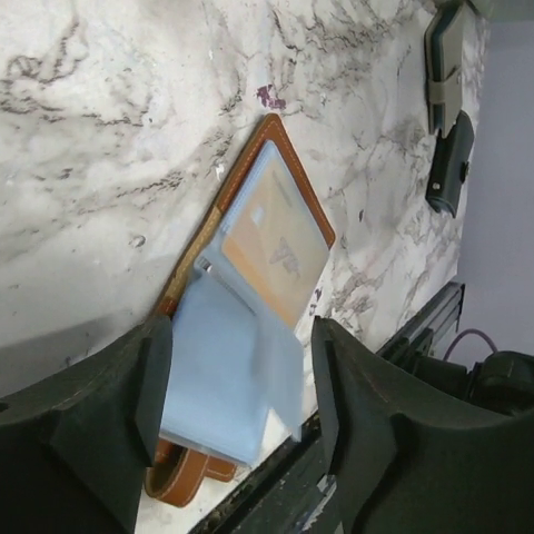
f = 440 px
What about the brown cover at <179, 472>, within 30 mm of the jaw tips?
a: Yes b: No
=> b
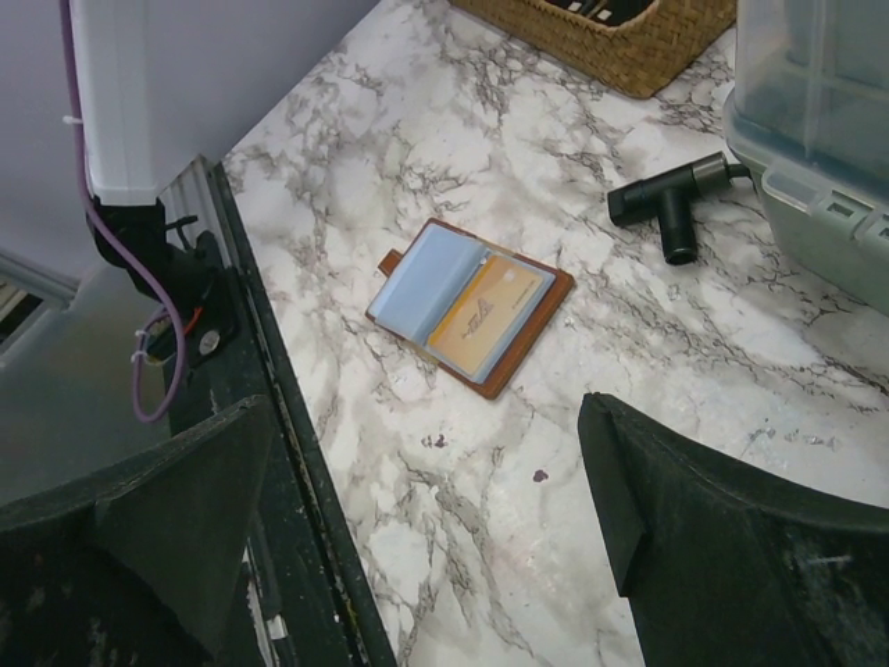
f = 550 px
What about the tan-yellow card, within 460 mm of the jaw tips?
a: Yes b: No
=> a
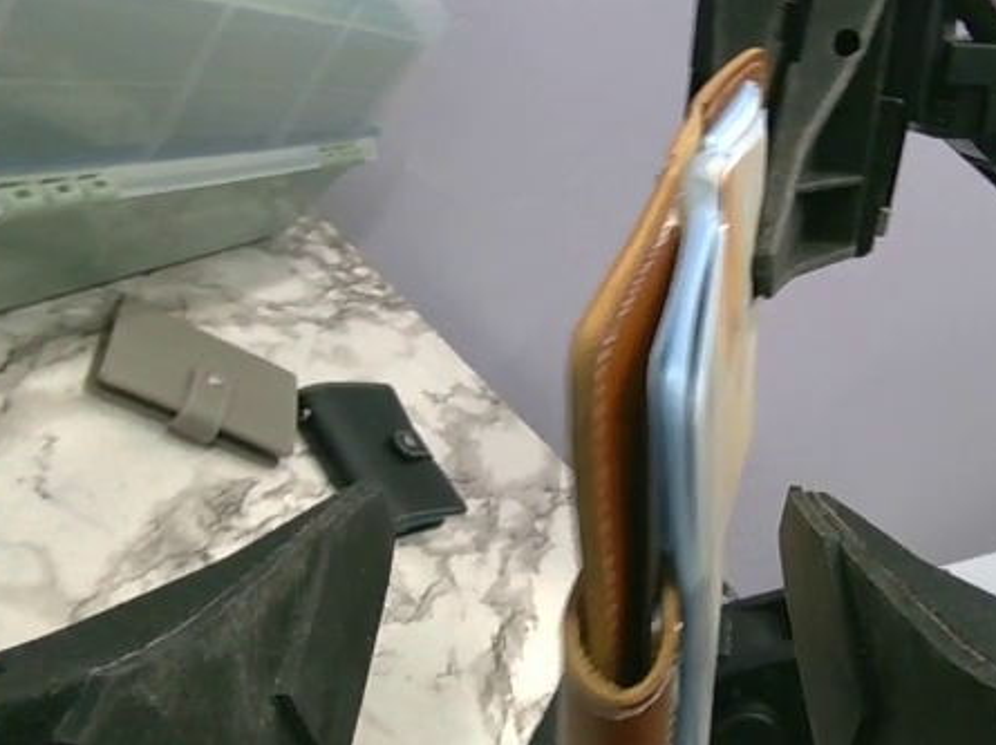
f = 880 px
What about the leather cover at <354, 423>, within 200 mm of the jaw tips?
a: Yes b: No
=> b
